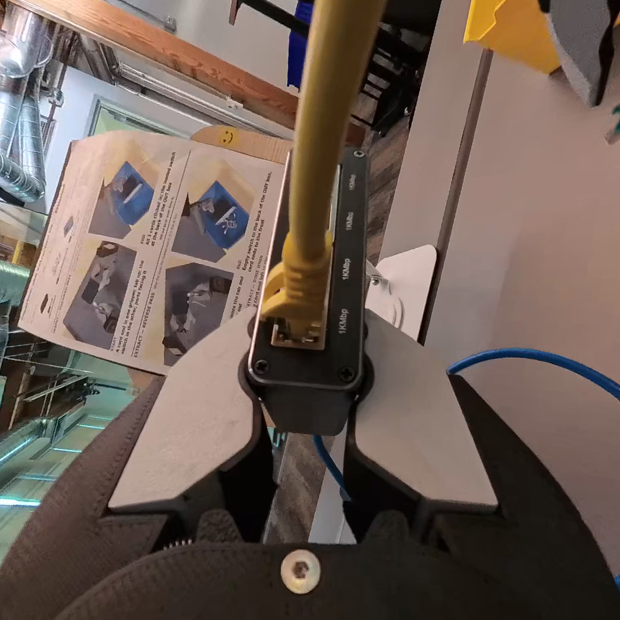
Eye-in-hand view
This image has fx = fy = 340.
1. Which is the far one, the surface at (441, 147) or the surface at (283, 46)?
Probably the surface at (283, 46).
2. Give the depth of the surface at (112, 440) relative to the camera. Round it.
Looks like 7 cm.
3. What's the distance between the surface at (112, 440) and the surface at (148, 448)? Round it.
The distance is about 1 cm.
